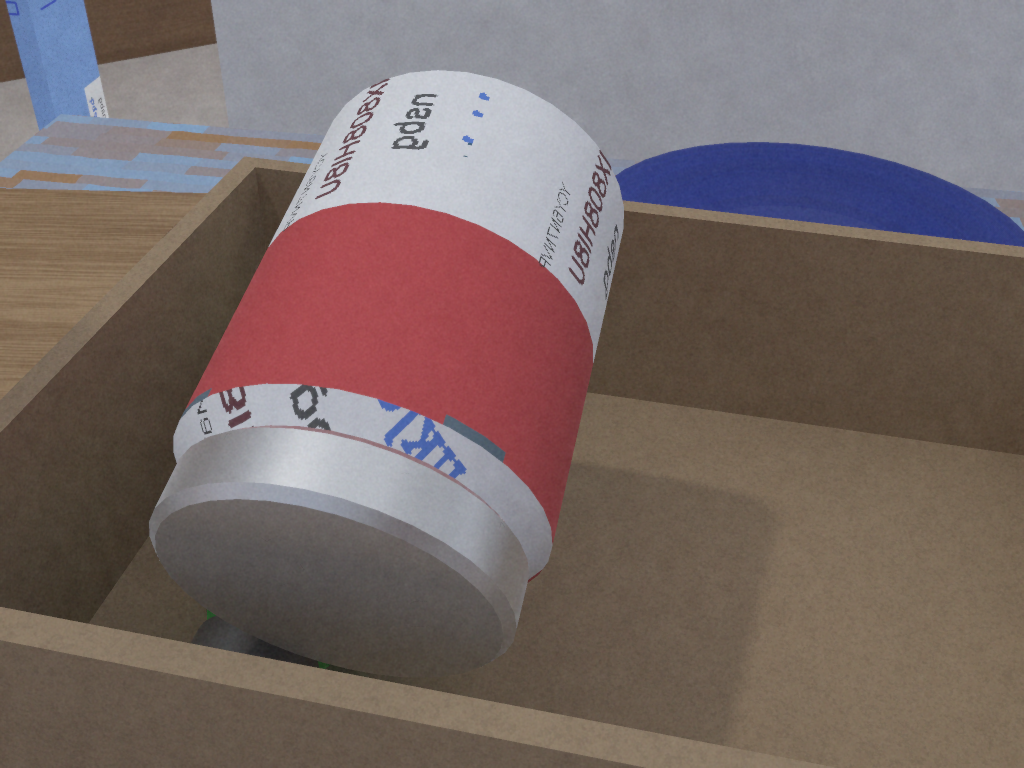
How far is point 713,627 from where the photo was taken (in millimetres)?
284

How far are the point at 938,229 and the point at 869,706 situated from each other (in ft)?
0.864

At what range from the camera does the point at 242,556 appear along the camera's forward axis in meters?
0.186

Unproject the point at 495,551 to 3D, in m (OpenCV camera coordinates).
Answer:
(-0.003, 0.029, 0.178)

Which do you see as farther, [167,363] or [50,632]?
[167,363]

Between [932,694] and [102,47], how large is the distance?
10.593 ft

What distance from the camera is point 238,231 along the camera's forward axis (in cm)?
33.7

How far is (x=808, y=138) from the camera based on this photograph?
2.517 feet

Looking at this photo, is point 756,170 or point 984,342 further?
point 756,170

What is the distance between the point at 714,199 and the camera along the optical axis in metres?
0.483

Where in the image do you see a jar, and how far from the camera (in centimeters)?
(401, 384), 17.6 centimeters

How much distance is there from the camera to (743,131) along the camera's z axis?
77.1 cm

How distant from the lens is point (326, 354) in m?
0.179

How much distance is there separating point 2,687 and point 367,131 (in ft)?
0.427

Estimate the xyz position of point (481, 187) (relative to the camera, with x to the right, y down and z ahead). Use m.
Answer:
(-0.006, -0.039, 0.207)

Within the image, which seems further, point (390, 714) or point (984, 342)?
point (984, 342)

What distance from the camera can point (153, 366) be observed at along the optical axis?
11.61 inches

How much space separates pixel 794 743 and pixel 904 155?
61.0cm
